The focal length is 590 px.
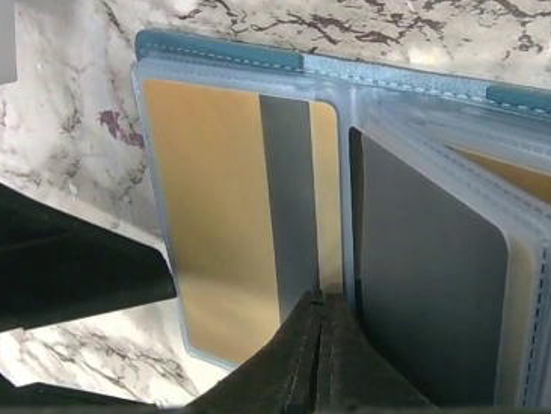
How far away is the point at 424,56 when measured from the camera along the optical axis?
11.3 centimetres

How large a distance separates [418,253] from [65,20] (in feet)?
0.460

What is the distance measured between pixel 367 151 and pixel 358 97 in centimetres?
1.3

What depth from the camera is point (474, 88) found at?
10.7cm

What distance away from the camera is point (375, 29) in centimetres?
11.8

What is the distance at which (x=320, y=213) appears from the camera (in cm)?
13.7

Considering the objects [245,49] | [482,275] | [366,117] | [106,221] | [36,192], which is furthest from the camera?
[36,192]

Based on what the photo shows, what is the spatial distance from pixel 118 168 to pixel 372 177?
112 millimetres

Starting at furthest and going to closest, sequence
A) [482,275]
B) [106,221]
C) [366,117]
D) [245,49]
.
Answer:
[106,221] > [245,49] > [366,117] > [482,275]

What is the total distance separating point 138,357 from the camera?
0.820ft

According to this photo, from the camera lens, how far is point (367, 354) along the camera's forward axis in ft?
0.328

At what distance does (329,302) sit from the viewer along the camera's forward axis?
0.135m

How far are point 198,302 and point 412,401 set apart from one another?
0.355 ft

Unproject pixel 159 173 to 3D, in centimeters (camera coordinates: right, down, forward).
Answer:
(-3.1, -0.9, 16.4)

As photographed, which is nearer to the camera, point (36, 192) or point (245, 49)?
point (245, 49)

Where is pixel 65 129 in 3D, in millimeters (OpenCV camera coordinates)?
(-73, -27, 219)

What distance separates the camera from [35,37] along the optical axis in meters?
0.210

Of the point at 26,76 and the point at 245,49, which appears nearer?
the point at 245,49

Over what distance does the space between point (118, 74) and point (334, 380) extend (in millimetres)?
129

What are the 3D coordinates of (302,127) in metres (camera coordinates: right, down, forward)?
(0.006, -0.017, 0.130)

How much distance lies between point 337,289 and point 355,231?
1.9 cm

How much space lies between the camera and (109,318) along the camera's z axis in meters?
0.255

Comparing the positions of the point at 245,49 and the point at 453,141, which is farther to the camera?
the point at 245,49
